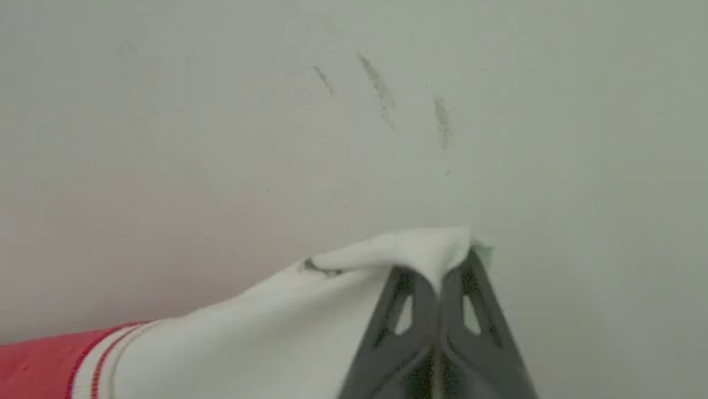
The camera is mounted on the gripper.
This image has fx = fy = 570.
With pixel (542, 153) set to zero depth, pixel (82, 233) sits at 44 mm.
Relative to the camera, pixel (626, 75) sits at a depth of 139 mm.
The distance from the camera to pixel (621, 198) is 160 mm.
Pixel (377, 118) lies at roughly 159 mm from the camera.
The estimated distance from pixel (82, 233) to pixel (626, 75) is 175 mm.
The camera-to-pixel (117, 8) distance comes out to 153 mm.
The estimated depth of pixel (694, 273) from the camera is 171 mm.
